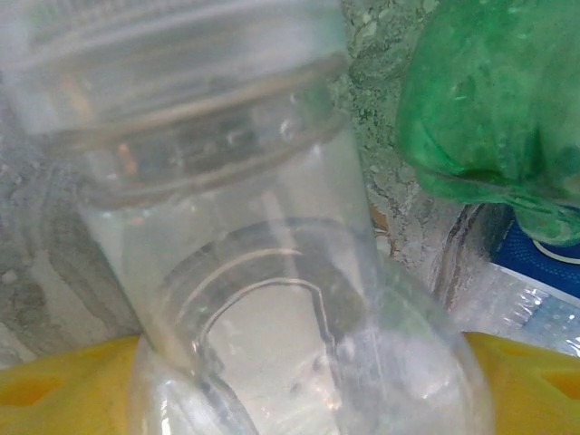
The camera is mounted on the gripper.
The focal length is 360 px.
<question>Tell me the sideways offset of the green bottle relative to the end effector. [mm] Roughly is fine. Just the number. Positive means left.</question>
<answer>-26</answer>
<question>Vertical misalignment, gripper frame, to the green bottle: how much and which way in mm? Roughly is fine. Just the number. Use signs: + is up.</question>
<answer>62</answer>
